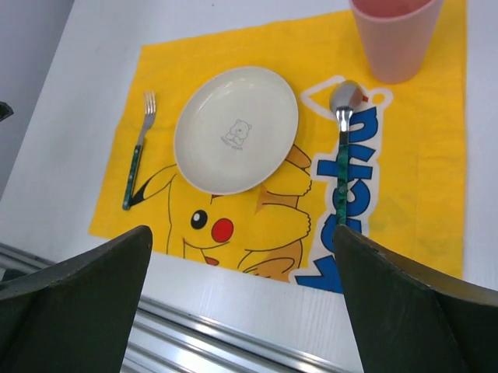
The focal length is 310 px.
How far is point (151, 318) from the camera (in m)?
0.442
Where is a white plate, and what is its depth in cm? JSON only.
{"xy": [236, 131], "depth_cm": 45.9}
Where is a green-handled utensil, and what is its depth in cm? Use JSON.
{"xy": [149, 96], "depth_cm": 56.0}
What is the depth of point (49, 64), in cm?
80.0
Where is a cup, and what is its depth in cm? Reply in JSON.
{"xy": [394, 27], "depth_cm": 28.2}
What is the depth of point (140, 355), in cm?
43.2
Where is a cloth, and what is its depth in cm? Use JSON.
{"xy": [407, 137], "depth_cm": 35.7}
